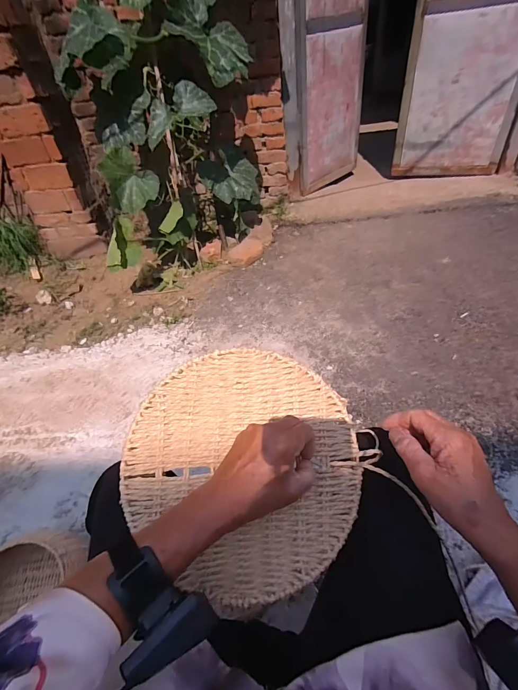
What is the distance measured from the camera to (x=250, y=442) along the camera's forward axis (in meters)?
0.333

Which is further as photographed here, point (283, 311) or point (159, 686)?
point (283, 311)

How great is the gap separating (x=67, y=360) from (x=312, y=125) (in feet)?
6.319

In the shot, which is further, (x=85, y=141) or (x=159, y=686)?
(x=85, y=141)

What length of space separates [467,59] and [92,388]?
8.608ft

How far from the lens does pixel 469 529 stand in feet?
0.897

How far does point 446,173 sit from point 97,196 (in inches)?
90.75

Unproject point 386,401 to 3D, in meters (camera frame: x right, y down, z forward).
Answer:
(0.418, 0.186, 1.095)

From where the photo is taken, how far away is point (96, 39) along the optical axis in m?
1.165

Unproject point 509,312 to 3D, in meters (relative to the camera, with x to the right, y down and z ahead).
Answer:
(1.027, -0.133, 1.374)

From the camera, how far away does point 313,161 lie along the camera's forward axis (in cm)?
220.2

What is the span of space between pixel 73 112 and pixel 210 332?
1487 mm

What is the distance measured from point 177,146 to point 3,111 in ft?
2.574

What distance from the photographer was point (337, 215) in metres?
2.108

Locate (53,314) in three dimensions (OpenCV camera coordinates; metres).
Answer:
(-1.024, -0.155, 1.674)

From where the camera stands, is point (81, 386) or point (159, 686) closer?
point (159, 686)

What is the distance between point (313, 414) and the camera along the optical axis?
42.5 centimetres

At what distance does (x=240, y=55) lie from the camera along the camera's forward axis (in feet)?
4.538

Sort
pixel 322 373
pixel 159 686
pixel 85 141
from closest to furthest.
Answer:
pixel 159 686 → pixel 322 373 → pixel 85 141

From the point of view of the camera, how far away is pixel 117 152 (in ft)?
4.693

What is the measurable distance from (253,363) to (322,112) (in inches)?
87.21

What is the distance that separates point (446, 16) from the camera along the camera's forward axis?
1818mm

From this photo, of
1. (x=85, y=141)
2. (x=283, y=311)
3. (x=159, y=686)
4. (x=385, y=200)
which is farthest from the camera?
(x=385, y=200)
